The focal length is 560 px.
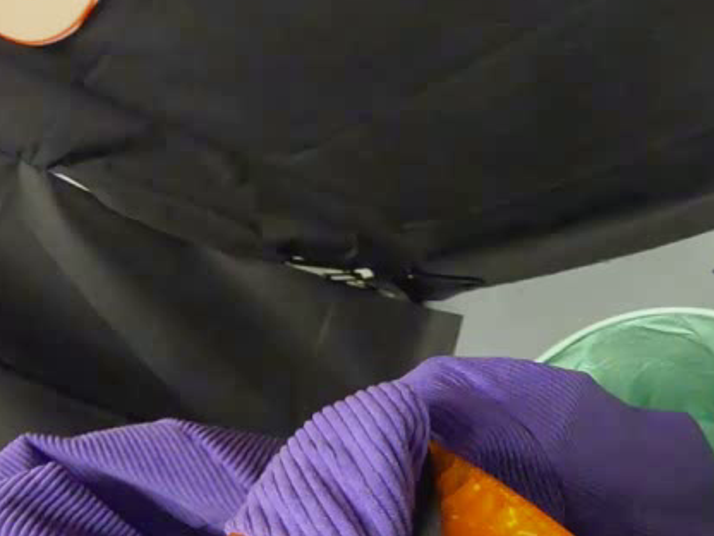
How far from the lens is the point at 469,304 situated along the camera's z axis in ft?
5.13

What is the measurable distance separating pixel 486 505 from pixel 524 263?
4.254 ft

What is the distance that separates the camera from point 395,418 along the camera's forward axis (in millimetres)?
122

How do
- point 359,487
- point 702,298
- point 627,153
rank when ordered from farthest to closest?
point 702,298 → point 627,153 → point 359,487

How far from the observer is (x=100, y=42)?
68.4 cm

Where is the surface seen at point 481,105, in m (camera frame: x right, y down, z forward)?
(0.193, -0.283, 0.797)

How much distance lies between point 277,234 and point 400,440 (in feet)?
3.68

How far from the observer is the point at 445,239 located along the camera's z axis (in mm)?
1224

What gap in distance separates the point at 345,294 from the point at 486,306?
1.488 feet

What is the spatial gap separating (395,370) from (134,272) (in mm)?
675

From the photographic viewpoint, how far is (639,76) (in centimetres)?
70.0

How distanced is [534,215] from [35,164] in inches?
40.74

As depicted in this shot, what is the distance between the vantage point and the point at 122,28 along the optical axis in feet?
2.17

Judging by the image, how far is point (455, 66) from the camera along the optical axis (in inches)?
28.39

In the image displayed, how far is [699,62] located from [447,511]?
840mm

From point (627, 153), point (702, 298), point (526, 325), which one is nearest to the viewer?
point (627, 153)

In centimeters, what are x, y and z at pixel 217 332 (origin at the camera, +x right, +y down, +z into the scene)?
(-28.5, 15.2, 108.9)

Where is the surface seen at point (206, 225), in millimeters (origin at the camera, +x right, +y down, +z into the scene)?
(-319, -97, 1129)

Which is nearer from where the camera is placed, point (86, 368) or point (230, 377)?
point (86, 368)

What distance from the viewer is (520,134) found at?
0.86 metres

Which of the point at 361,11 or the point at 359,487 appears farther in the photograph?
the point at 361,11

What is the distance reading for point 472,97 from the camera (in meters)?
0.78

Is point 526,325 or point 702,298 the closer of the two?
point 702,298
